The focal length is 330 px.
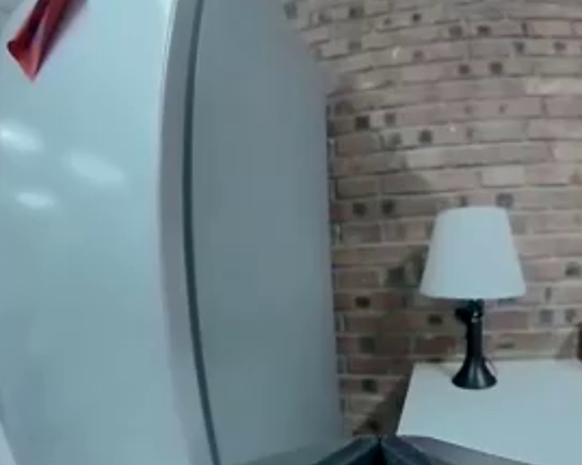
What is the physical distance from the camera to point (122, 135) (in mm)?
315

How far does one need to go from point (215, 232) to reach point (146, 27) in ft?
0.76

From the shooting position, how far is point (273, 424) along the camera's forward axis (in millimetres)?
444

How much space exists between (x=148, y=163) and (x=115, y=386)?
0.22m

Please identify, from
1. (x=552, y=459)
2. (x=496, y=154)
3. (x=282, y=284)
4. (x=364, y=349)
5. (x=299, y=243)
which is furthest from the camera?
(x=364, y=349)

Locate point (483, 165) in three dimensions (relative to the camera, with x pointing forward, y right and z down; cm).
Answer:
(69.0, 44.7, -17.3)

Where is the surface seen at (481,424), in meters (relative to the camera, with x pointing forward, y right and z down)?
(0.395, 0.286, 0.299)

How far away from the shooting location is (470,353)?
55.7 centimetres

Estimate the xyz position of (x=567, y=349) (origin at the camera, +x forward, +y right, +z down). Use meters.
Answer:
(0.566, 0.649, 0.268)

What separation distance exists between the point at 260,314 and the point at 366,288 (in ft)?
1.35

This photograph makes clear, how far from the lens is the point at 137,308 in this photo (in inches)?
11.65

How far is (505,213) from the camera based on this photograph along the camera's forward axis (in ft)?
1.74

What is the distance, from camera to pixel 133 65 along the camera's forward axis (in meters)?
0.32

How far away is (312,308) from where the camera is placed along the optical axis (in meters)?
0.65

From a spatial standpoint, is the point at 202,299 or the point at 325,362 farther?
the point at 325,362

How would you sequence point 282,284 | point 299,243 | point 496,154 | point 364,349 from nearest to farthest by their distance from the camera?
point 282,284, point 299,243, point 496,154, point 364,349

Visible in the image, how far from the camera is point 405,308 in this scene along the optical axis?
749mm

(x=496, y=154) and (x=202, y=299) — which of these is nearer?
(x=202, y=299)

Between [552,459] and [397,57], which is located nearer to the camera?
[552,459]

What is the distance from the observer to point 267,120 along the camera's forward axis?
514mm

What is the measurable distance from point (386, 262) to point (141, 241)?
1.998ft

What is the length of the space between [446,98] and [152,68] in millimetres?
691

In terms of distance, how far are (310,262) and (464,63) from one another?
633 millimetres
